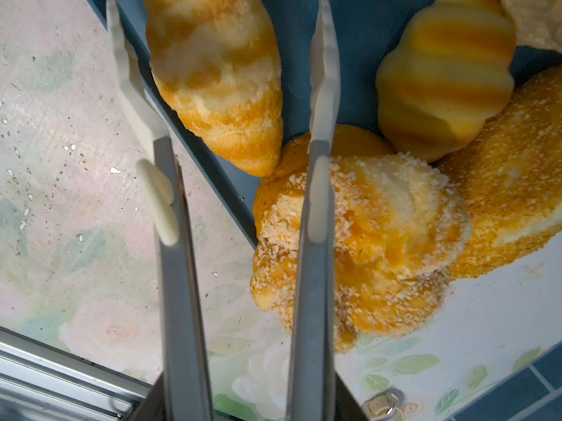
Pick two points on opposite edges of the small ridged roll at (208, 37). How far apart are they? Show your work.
Actual size: about 6.2 cm
Endpoints: (149, 48), (272, 27)
Size in pixels = sqrt((272 - 149)^2 + (48 - 27)^2) = 125 px
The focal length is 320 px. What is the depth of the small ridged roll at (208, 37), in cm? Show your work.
Depth = focal length * actual size / size in pixels = 320 * 6.2 / 125 = 15.9 cm
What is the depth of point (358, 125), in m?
0.22
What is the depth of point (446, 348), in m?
0.34
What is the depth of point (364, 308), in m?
0.18
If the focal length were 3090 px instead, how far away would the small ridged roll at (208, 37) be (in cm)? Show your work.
Depth = focal length * actual size / size in pixels = 3090 * 6.2 / 125 = 153.3 cm
